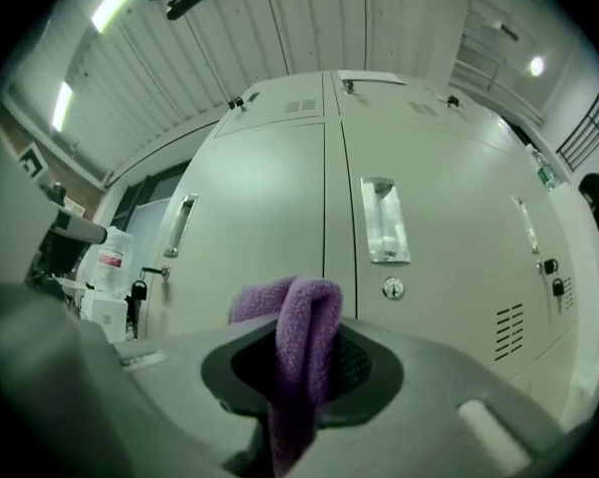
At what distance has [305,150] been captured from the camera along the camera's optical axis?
21.3cm

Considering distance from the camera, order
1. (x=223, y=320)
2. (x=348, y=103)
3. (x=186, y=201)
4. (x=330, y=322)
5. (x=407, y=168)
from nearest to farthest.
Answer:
(x=330, y=322), (x=223, y=320), (x=407, y=168), (x=186, y=201), (x=348, y=103)

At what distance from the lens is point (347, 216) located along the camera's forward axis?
0.525 feet

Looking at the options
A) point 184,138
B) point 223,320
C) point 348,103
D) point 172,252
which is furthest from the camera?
point 184,138

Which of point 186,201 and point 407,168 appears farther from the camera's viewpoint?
point 186,201

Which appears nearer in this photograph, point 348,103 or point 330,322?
point 330,322

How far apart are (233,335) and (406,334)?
14.2cm

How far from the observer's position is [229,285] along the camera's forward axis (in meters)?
0.158

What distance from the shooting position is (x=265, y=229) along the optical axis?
0.174 metres

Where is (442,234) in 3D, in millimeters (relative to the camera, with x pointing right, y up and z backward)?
(159, 4, -129)

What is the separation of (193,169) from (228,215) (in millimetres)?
182

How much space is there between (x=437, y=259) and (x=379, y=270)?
0.068 m

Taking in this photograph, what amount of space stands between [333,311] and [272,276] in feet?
0.298

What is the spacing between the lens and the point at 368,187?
0.168 metres

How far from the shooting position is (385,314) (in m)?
0.118

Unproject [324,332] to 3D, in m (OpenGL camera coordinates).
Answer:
(0.013, -0.048, -0.071)

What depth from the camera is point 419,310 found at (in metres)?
0.111

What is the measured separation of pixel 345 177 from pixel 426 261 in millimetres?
135

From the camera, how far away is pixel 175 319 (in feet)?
0.511

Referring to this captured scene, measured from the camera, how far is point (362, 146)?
19.7cm

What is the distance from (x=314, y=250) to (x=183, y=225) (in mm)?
210

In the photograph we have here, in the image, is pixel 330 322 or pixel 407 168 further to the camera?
pixel 407 168

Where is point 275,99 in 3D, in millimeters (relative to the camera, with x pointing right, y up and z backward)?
(-70, 381, -327)
